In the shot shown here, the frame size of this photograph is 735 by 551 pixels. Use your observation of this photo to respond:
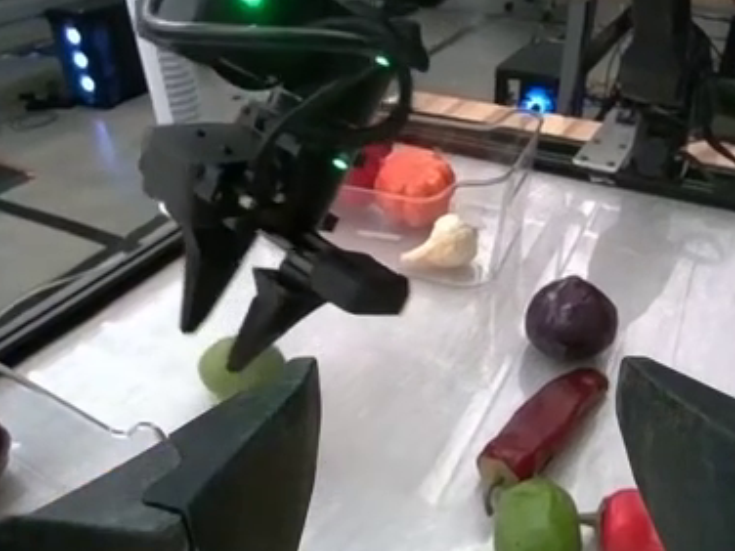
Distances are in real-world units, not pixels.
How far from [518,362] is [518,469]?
130mm

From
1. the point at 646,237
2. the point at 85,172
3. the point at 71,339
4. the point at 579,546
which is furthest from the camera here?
the point at 85,172

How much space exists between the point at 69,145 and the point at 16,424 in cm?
314.8

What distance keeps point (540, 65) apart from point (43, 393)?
7.369ft

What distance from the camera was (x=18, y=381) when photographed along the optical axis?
47.9cm

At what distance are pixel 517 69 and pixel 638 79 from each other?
1.826 m

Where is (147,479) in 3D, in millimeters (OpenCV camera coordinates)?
(-22, 21, 66)

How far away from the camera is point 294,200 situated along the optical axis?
0.332m

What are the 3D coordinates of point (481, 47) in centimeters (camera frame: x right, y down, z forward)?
(73.2, -144.9, 399.2)

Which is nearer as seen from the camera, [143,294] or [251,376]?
[251,376]

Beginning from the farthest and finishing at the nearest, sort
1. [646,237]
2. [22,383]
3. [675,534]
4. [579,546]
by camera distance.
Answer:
[646,237] > [22,383] > [579,546] > [675,534]

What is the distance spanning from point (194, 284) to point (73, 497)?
31.7cm

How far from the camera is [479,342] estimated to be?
49.2 cm

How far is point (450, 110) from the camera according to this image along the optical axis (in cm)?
87.4

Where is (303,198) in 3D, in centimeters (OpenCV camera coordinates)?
(-3.2, -4.0, 33.4)

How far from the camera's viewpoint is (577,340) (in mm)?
440

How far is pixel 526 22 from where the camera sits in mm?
4500

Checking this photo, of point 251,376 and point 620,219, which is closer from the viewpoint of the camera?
point 251,376

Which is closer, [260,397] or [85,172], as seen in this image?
[260,397]

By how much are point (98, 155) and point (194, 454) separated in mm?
3347

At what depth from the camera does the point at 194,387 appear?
0.469 m

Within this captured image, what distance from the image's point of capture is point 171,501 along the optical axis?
0.062 metres

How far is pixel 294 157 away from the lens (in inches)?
12.60
